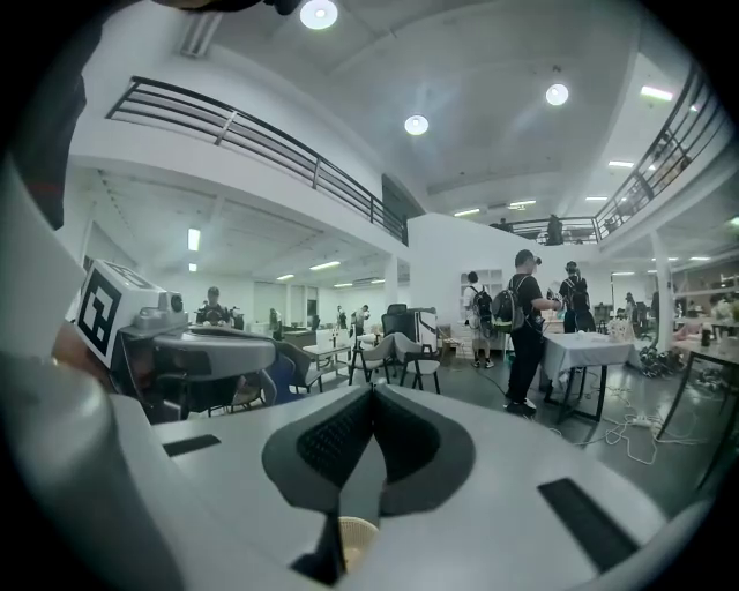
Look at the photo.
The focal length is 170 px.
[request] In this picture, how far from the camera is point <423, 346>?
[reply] 84.6 inches.
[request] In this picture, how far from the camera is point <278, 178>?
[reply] 74.0 inches.
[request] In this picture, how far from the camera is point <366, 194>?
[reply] 149.7 inches.
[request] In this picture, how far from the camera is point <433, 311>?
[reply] 134.5 inches.
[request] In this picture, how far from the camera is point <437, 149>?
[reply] 168.1 inches.
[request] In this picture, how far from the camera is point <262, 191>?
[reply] 68.6 inches.
